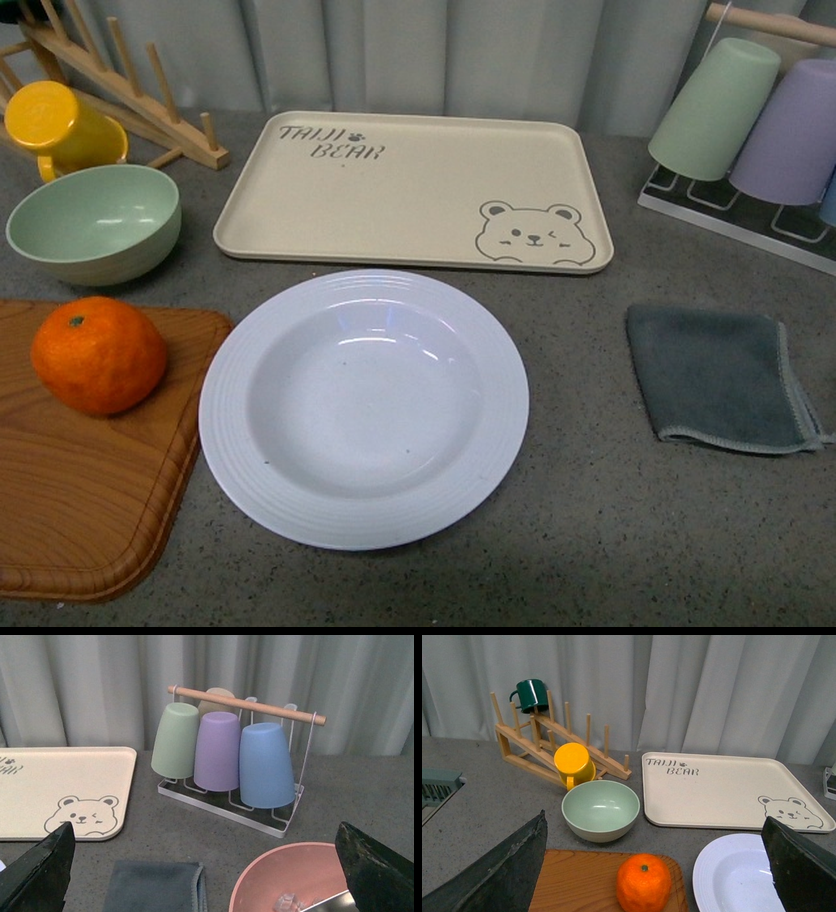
Query: Tell me how far the end effector's fingertips are from the pink bowl at (261, 879).
Result: 26 centimetres
